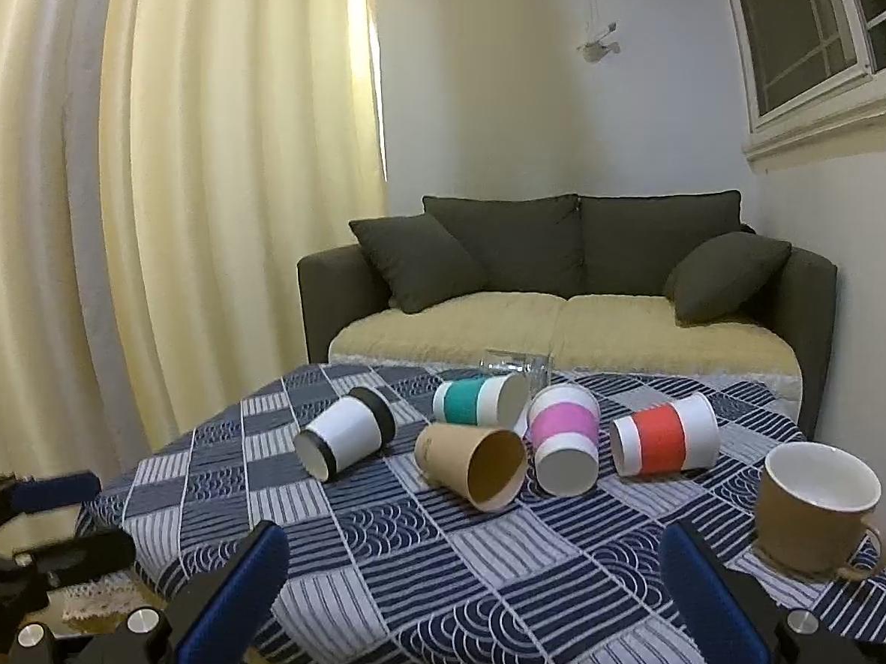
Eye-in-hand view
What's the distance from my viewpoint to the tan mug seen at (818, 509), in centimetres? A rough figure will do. roughly 23 centimetres
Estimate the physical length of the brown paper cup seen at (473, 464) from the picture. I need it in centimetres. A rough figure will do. roughly 10 centimetres
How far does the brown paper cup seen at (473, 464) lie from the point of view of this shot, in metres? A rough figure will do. roughly 0.39 metres
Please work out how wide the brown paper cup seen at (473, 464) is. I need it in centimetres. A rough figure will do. roughly 6 centimetres
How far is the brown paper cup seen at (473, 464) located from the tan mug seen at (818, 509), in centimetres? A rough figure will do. roughly 27 centimetres
